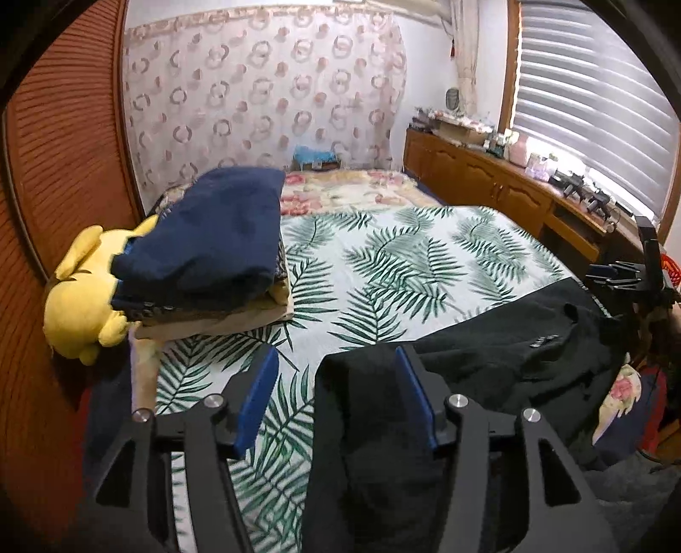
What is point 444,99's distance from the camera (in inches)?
74.75

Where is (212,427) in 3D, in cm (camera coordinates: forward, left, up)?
(6.1, 3.7, -4.2)

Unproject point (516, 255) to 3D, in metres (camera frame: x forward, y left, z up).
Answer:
(0.395, -0.325, 0.049)

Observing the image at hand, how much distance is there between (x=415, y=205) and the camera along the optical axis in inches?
47.04

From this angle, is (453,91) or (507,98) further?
(453,91)

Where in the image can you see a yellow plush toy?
(80, 302)

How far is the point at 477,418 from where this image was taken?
0.064 meters

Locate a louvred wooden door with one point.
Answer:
(60, 178)

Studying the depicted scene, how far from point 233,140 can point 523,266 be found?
79.79 inches

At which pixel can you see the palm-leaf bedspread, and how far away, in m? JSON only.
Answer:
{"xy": [383, 263], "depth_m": 0.351}

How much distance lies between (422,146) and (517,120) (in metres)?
0.889

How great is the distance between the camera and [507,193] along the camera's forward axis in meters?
1.271

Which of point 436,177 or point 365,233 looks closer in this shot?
point 365,233

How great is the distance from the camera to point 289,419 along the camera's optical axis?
188mm

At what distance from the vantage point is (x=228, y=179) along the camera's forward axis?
1.036 ft

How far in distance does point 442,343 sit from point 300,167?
1.946 metres

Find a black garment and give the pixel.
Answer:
[502, 352]

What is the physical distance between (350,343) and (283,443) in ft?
0.382

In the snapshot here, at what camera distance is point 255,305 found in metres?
0.250

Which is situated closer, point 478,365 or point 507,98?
point 478,365

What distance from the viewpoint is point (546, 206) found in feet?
3.381
